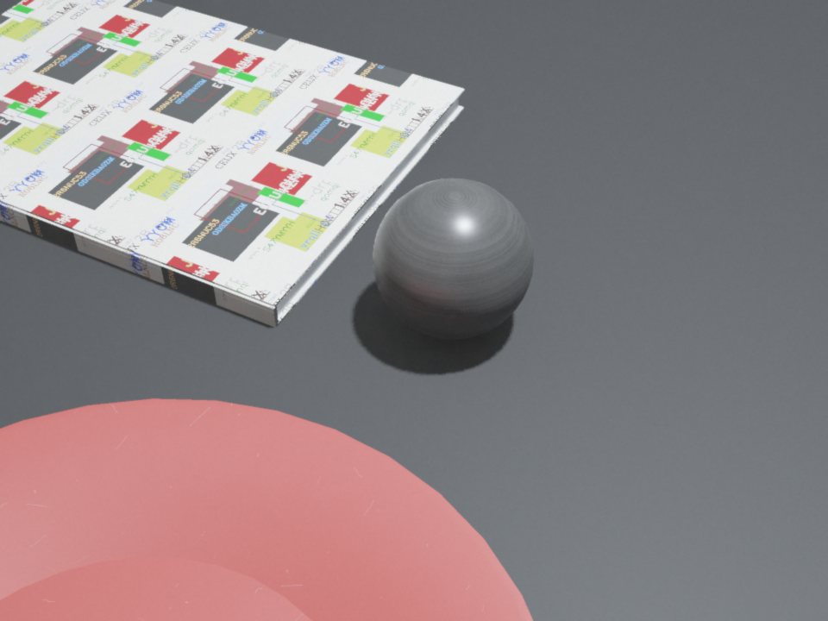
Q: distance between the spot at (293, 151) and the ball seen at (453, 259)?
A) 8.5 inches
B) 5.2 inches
B
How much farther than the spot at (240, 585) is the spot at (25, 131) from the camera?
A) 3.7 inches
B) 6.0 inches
B
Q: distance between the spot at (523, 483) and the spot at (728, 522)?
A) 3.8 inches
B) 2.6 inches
B
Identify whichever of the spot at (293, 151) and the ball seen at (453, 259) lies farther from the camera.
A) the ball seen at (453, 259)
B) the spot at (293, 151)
B
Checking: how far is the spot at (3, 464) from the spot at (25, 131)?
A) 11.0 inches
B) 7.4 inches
B
